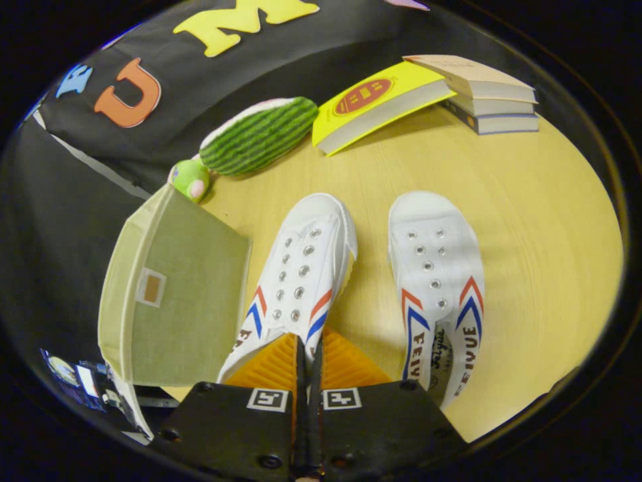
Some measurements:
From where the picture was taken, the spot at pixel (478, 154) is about 228 millimeters away.
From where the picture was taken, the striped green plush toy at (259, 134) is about 345 millimeters away.
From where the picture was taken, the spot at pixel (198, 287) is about 222 millimeters away.
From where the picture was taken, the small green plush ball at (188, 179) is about 458 millimeters away.
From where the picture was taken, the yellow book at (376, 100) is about 259 millimeters away.
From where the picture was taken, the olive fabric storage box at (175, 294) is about 189 millimeters away.
